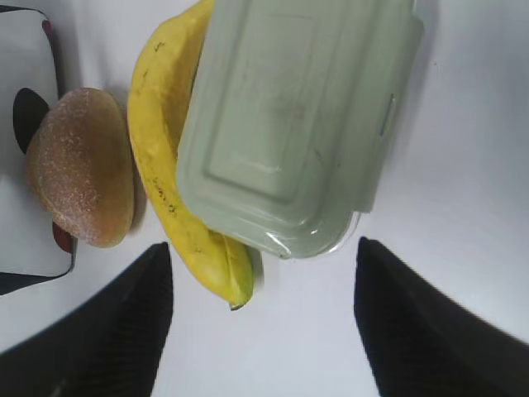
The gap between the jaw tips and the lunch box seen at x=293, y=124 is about 8 cm.
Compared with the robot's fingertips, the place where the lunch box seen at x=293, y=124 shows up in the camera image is higher.
